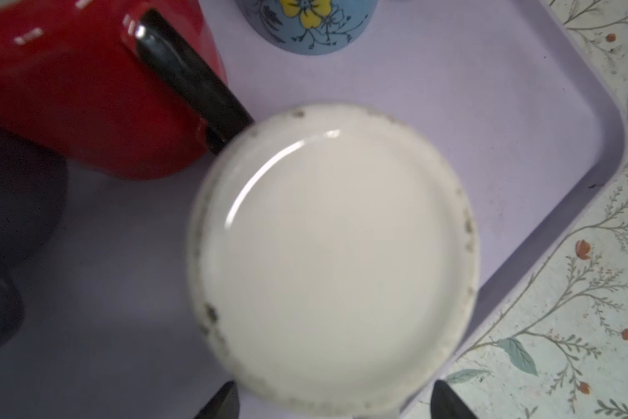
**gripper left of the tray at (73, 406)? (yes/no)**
No.

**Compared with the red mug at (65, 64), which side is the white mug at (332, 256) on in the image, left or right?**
Right.

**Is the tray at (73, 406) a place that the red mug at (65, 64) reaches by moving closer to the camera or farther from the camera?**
Farther.

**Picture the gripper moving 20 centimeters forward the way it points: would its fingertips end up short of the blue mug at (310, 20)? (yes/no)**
No.

